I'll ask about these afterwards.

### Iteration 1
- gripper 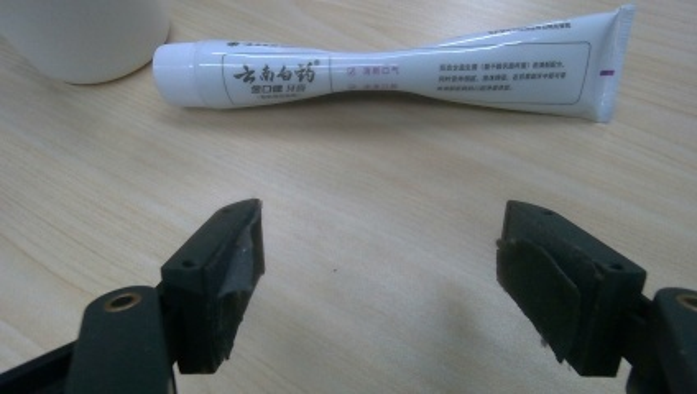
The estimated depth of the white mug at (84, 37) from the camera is sixteen centimetres.

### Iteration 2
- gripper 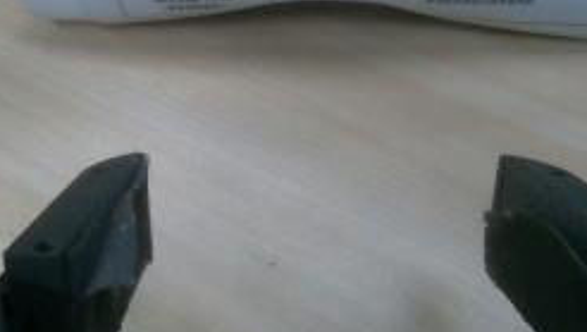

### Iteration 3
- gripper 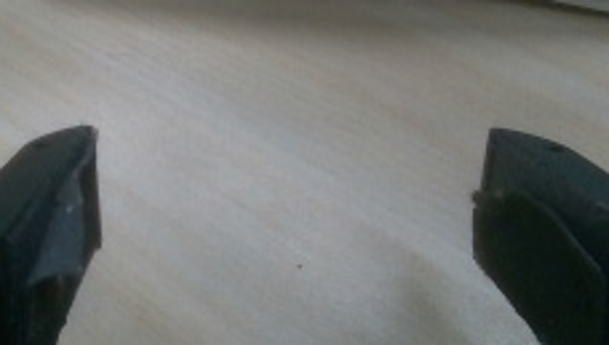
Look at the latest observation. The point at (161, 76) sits fifteen centimetres from the camera.
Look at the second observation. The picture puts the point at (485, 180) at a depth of fourteen centimetres.
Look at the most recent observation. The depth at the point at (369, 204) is fourteen centimetres.
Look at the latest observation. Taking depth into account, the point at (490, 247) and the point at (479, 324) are four centimetres apart.
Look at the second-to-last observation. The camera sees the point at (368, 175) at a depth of fourteen centimetres.
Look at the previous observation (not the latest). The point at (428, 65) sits sixteen centimetres from the camera.
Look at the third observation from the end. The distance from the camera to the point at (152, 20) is eighteen centimetres.
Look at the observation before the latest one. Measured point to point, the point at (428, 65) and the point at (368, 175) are four centimetres apart.
